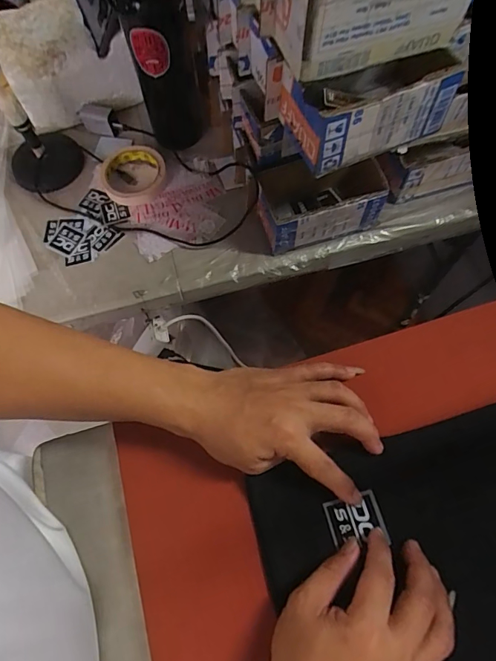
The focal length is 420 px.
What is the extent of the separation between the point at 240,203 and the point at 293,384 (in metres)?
0.361

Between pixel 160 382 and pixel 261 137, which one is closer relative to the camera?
pixel 160 382

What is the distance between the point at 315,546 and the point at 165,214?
19.13 inches

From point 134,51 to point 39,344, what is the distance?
42.2cm

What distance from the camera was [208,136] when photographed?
2.269ft

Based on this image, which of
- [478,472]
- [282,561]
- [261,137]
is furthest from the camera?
[261,137]

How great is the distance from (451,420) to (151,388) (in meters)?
0.258

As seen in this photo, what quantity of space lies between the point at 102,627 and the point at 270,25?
527 millimetres

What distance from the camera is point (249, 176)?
1.880 feet

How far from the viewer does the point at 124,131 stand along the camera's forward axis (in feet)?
2.239

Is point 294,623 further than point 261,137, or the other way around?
point 261,137

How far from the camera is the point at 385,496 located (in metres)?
0.364

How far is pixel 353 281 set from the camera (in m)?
1.339

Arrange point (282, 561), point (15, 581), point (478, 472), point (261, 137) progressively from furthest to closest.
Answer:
point (261, 137)
point (478, 472)
point (282, 561)
point (15, 581)

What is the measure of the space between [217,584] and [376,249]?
478 millimetres

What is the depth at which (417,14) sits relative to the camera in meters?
0.342

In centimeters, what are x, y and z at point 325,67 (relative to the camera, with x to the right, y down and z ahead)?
(6.7, -22.6, 36.3)

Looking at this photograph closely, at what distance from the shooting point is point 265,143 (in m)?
0.509

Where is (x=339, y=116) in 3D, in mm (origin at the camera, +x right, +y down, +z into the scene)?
(82, -191, 377)

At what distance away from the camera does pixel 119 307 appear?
580mm

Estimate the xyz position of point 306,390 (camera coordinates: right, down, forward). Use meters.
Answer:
(0.048, 0.049, 0.349)

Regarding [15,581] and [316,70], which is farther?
[316,70]

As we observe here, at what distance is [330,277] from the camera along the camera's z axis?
4.382 feet
